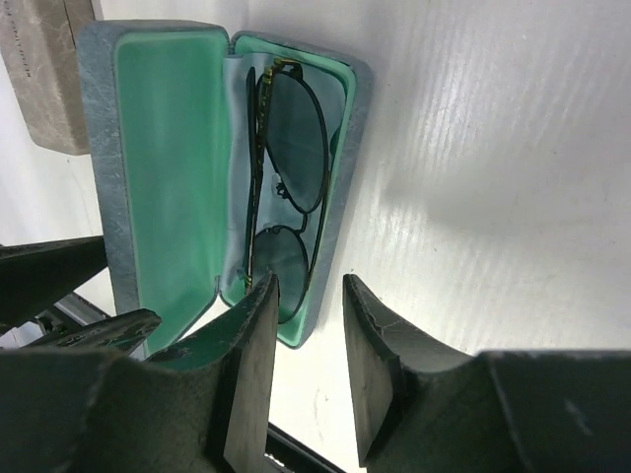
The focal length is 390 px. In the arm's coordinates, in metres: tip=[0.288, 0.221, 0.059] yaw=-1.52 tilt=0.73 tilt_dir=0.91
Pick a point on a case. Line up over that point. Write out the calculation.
Case: pixel (163, 83)
Spot straight below the gripper: (368, 236)
Offset right in the image ≈ -0.064 m
Offset up in the image ≈ 0.069 m
Image right, in the arm's axes = (cos(yaw), sin(yaw)) = (cos(-1.52), sin(-1.52)) = (0.051, -0.999)
Image up, in the arm's axes = (-sin(yaw), cos(yaw)) = (0.999, 0.051)
Move = offset right × image right + offset up × image up = -0.064 × (0.051, -0.999) + 0.069 × (0.999, 0.051) = (0.066, 0.067) m
Goal = tip + move = (0.288, 0.221) + (0.066, 0.067) = (0.354, 0.288) m
Distance to move = √(0.066² + 0.067²) = 0.094 m
Lined up before the move (within 0.02 m)? 0.094 ≥ 0.02, so no
